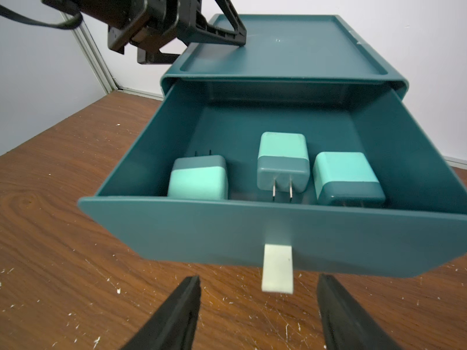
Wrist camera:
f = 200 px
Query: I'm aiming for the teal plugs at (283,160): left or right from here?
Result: right
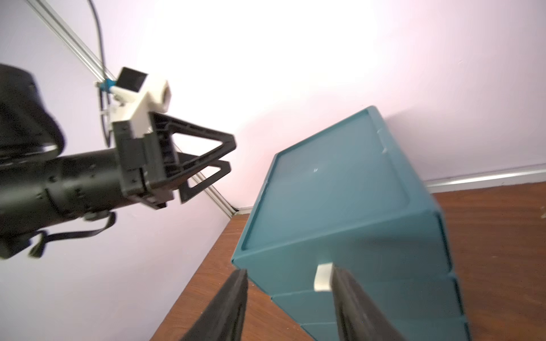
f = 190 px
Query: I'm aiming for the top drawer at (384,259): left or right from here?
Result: right
